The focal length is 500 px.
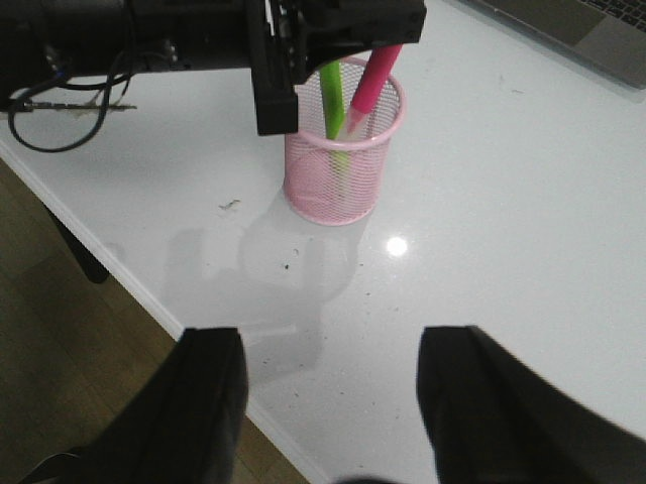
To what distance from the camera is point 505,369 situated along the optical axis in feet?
0.305

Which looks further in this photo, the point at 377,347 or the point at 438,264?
the point at 438,264

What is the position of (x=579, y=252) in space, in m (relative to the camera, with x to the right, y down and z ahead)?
(0.205, 0.018, 0.395)

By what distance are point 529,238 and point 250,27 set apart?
27.9cm

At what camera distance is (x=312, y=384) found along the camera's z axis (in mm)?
330

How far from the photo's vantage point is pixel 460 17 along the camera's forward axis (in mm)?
555

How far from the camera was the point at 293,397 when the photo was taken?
0.325 metres

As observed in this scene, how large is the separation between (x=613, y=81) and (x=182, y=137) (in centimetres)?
43.0

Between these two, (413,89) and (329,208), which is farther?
(413,89)

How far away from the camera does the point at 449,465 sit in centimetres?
9.2

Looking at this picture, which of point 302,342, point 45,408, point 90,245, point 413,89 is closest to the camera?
point 302,342

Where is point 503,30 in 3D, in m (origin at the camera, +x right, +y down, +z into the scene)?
(0.199, -0.217, 0.545)

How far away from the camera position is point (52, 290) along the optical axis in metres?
1.150

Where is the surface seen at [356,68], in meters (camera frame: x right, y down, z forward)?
(0.027, -0.118, 0.363)

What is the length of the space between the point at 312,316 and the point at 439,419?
0.261 meters

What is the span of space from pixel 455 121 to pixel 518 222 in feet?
0.389

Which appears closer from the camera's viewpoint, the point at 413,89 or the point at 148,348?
the point at 413,89

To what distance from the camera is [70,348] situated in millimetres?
1081

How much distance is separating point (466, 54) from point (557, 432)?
1.667 feet

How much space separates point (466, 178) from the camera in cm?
43.2

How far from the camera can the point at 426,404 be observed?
11.0 centimetres

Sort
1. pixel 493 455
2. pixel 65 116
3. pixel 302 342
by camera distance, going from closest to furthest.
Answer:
pixel 493 455, pixel 302 342, pixel 65 116

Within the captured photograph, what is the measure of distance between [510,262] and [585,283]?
0.057 m
